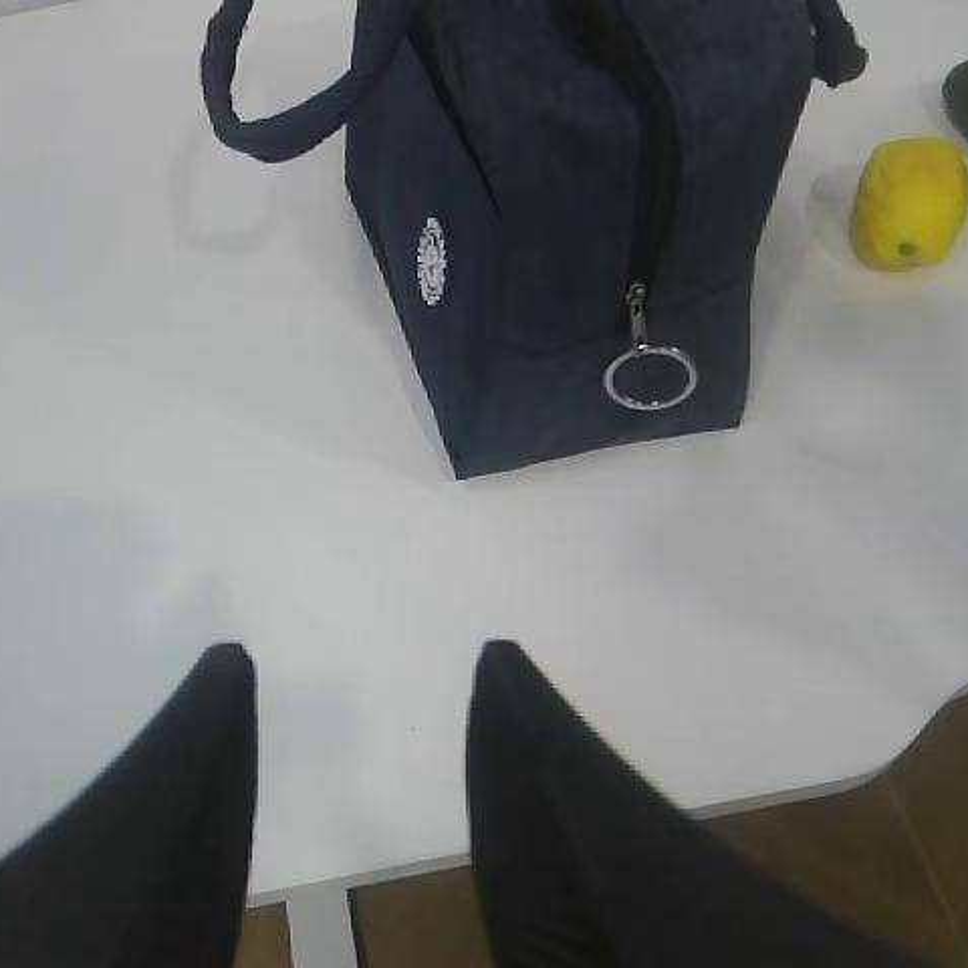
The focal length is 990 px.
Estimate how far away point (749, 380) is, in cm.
43.9
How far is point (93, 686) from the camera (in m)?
0.406
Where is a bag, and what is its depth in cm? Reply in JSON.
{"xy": [563, 162], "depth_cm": 30.5}
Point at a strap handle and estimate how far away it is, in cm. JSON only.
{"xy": [285, 136], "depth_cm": 36.8}
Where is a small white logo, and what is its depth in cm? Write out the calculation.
Pixel: (432, 251)
Endpoints: (432, 218), (432, 305)
Apparent size = 305 − 218 = 87 px
True size ≈ 3.7 cm
Distance = focal length × true size / apparent size = 990 × 3.7 / 87 = 42.1 cm
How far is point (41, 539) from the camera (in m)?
0.454
